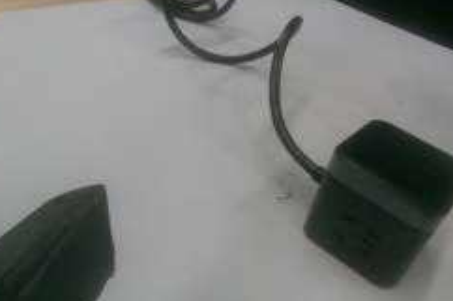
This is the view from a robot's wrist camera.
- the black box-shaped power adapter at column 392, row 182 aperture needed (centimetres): 5.7
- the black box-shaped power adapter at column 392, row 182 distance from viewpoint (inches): 7.3
